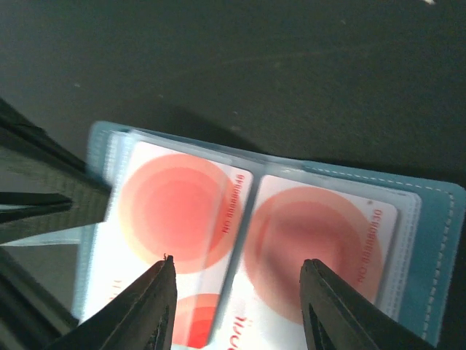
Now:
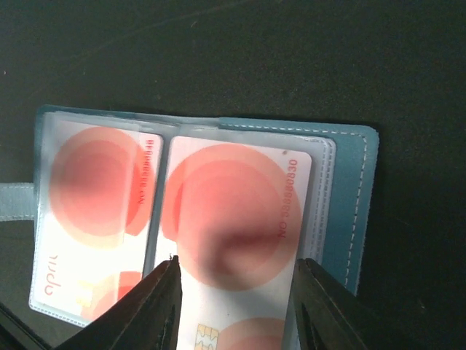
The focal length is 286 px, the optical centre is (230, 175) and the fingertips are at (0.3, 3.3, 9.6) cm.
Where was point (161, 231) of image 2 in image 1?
[242, 261]
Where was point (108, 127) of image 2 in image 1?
[194, 156]
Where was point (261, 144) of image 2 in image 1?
[346, 192]
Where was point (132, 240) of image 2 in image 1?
[211, 266]
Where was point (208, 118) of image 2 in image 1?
[293, 159]
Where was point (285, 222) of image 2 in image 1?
[365, 268]
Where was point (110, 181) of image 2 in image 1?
[195, 208]
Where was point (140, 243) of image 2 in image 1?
[219, 269]
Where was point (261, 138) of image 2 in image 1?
[347, 186]
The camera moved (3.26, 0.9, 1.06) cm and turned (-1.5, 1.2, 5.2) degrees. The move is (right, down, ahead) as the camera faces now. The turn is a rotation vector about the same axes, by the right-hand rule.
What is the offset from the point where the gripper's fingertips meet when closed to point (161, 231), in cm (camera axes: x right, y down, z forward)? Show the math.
Match in image 1: (242, 261)
Lens distortion: small
Corrected for the turn = (242, 261) rotated by (1.5, -1.2, -5.2) degrees = (243, 252)
Parallax in x = 243 - 161 = 82 px
Pixels from centre = 243 - 230 = 13 px
Depth = (focal length × move right - pixels from centre × move ahead) / parallax = (286 × 3.26 - 13 × 1.06) / 82 = (932.36 - 13.78) / 82 = 918.58 / 82 = 11.2 cm
Right of the camera = (x - centre x) × depth / focal length = (161 - 230) × 11.2 / 286 = -2.7 cm
Down from the camera = (y - centre y) × depth / focal length = (231 - 175) × 11.2 / 286 = 2.2 cm
Offset = (right, down, depth) - fingertips = (-2.7, 2.2, 11.2) - (0.3, 3.3, 9.6) = (-3.0, -1.1, 1.6) cm
Between the fingers? no
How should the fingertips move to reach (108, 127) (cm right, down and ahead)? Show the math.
Match in image 1: (194, 156)
Lens distortion: small
Corrected for the turn = (194, 156) rotated by (1.5, -1.2, -5.2) degrees = (186, 152)
Parallax in x = 186 - 108 = 78 px
Pixels from centre = 186 - 230 = -44 px
Depth = (focal length × move right - pixels from centre × move ahead) / parallax = (286 × 3.26 - (-44) × 1.06) / 78 = (932.36 - (-46.64)) / 78 = 979 / 78 = 12.6 cm
Right of the camera = (x - centre x) × depth / focal length = (108 - 230) × 12.6 / 286 = -5.4 cm
Down from the camera = (y - centre y) × depth / focal length = (127 - 175) × 12.6 / 286 = -2.1 cm
Offset = (right, down, depth) - fingertips = (-5.4, -2.1, 12.6) - (0.3, 3.3, 9.6) = (-5.7, -5.4, 3.0) cm
Between the fingers? no
